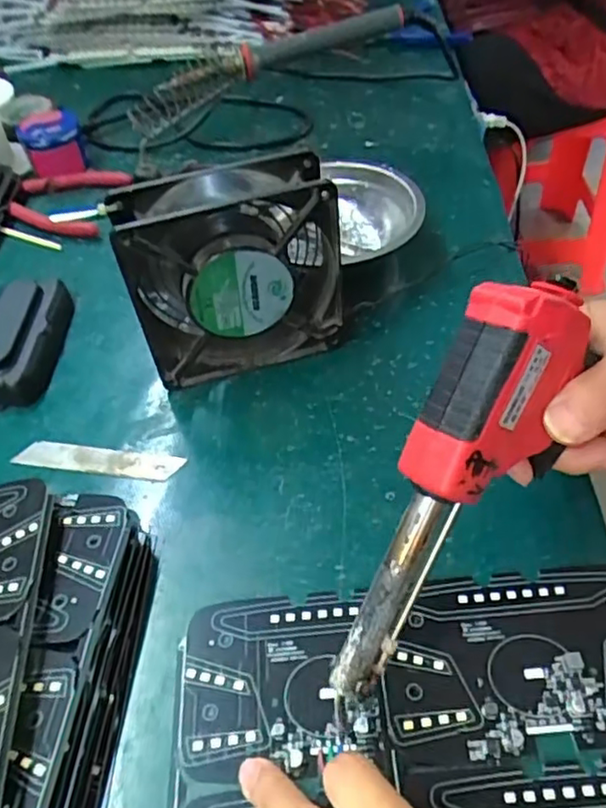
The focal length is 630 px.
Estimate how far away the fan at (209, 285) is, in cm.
37.6
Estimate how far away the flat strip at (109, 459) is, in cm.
36.9
